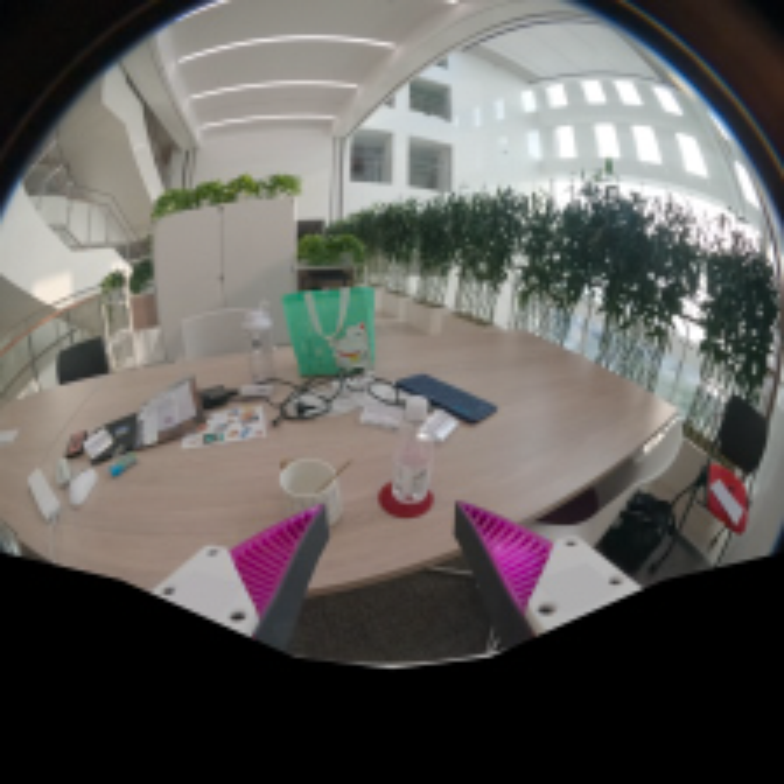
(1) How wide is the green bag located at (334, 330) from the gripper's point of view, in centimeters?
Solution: 23.9 cm.
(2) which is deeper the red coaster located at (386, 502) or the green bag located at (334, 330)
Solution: The green bag.
